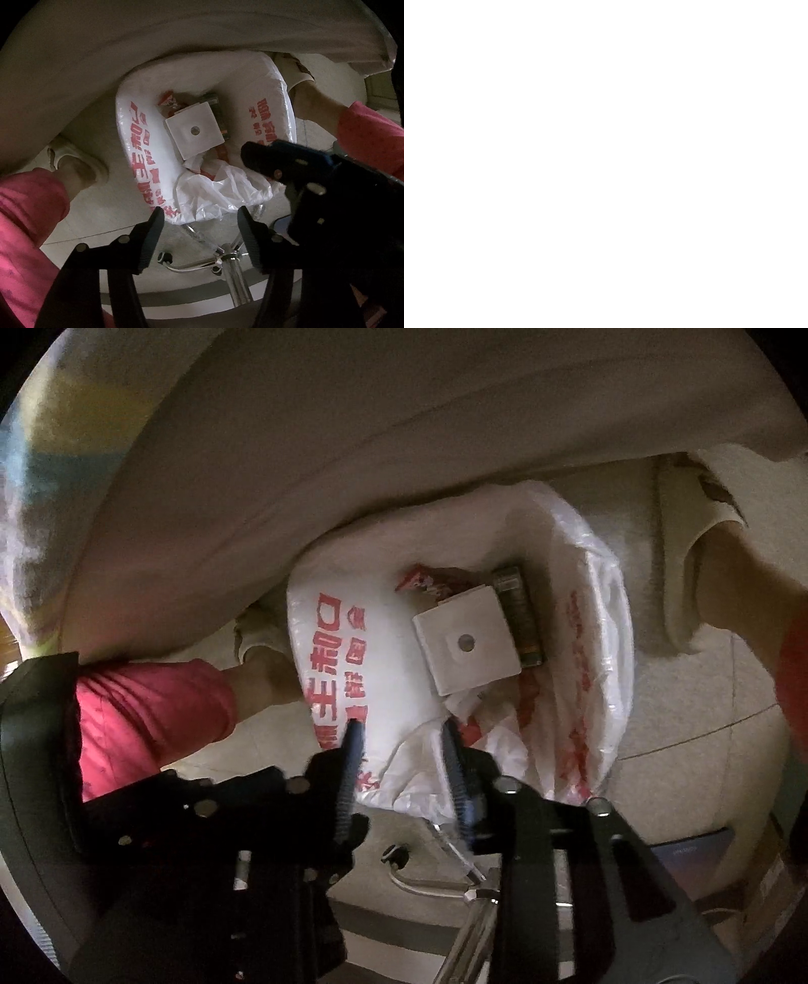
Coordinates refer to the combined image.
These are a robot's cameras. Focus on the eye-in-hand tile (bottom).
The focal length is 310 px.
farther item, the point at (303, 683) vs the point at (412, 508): the point at (303, 683)
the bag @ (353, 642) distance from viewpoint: 29 cm
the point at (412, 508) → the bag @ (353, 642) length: 15 cm
